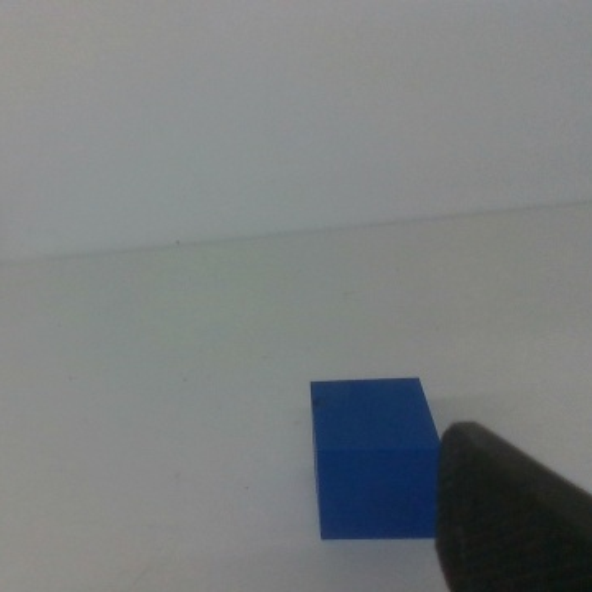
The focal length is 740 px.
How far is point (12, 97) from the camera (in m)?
0.596
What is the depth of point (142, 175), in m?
0.626
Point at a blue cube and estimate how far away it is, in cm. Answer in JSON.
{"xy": [375, 426], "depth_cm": 31.6}
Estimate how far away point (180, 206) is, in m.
0.638
